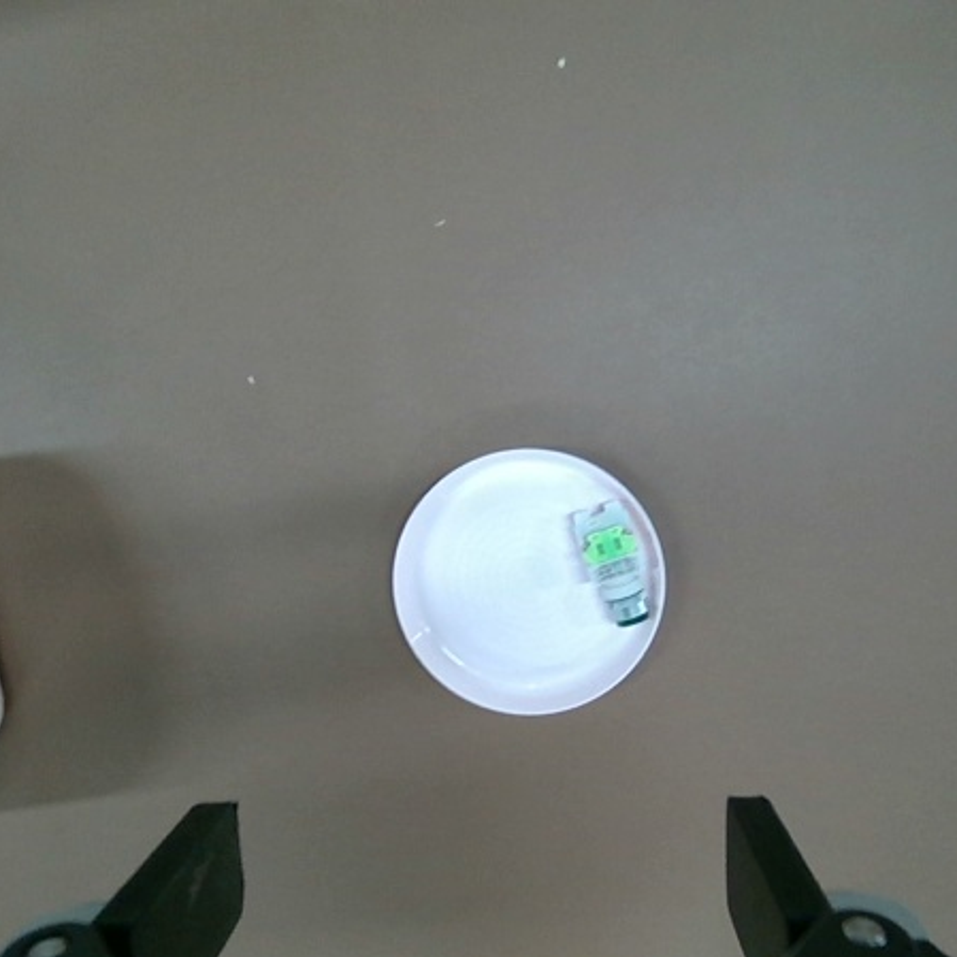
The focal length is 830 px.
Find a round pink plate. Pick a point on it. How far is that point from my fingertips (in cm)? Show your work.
Where the fingertips would meet: pixel (483, 815), depth ≈ 16.4 cm
Round pink plate: pixel (491, 585), depth ≈ 57.2 cm
Forward = object depth − fingertip depth = 57.2 − 16.4 = 40.8 cm
Right of the fingertips ≈ -2.1 cm
Down from the fingertips ≈ -1.1 cm
Straight-line distance = √(forward² + right² + down²) = √(40.8² + (-2.1)² + (-1.1)²) = 40.9 cm
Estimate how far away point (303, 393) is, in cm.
56.6
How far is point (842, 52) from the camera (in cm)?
52.3
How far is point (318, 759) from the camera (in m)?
0.602
